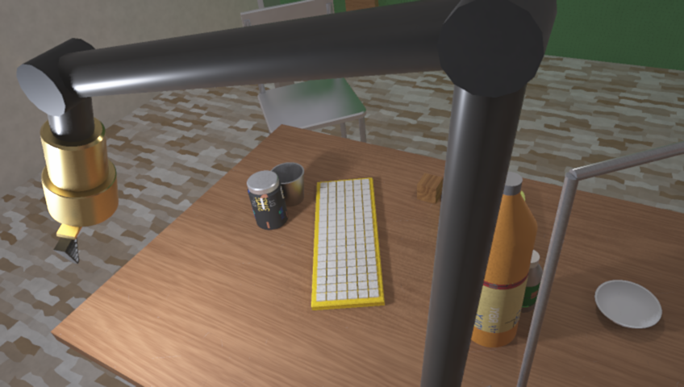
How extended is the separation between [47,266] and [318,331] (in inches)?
77.43

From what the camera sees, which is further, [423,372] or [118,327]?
[118,327]

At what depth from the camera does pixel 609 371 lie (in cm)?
75.7

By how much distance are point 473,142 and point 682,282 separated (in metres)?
0.763

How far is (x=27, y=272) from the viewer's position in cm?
230.4

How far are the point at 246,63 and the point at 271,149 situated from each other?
0.954 metres

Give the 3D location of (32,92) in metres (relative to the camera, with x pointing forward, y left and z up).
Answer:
(0.499, 0.308, 0.101)

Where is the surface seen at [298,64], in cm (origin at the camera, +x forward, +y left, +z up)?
(34.7, 3.0, 9.0)

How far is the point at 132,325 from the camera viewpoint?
91.4cm

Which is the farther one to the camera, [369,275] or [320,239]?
[320,239]

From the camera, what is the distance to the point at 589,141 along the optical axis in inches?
104.08

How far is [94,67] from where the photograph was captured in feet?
1.489

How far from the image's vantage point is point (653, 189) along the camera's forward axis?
91.14 inches

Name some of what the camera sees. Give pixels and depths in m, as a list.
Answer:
- bottle [506, 268]: 0.688 m
- keyboard [346, 247]: 0.994 m
- bowl [627, 304]: 0.839 m
- cup [293, 188]: 1.087 m

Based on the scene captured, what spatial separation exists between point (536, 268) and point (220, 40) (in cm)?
62.8

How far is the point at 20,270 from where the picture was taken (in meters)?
2.318

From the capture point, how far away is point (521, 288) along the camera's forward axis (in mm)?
728

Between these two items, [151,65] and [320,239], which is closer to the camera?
[151,65]
